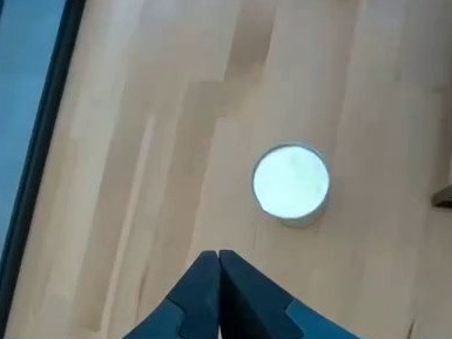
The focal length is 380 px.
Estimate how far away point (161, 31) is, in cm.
51.0
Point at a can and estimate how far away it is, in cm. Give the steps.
Location: (289, 174)
Edge pixels: (253, 184), (329, 184)
Apparent size = 329 - 253 = 76 px
True size ≈ 6.4 cm
Depth = focal length × true size / apparent size = 380 × 6.4 / 76 = 32.0 cm
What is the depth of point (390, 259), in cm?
37.9
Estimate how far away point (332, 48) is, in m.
0.428
